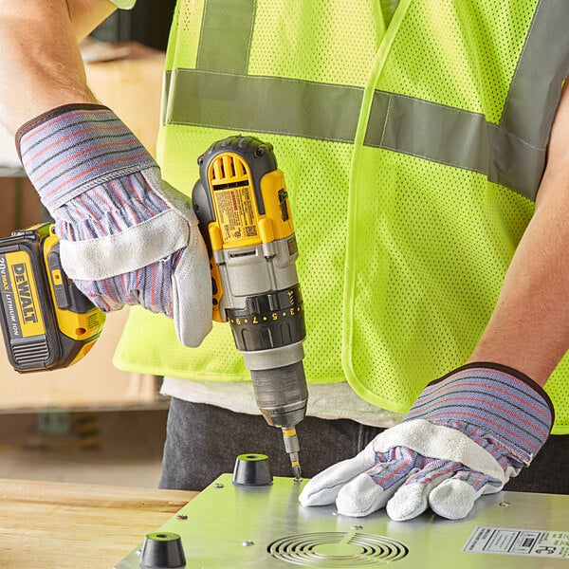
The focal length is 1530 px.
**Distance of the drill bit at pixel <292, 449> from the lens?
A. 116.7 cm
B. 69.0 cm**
A

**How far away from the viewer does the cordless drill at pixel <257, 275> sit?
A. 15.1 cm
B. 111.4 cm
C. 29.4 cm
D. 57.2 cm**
B

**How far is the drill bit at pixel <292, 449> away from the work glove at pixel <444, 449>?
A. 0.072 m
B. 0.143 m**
B

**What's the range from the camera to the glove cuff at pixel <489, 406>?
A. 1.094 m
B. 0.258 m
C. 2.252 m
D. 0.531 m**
A

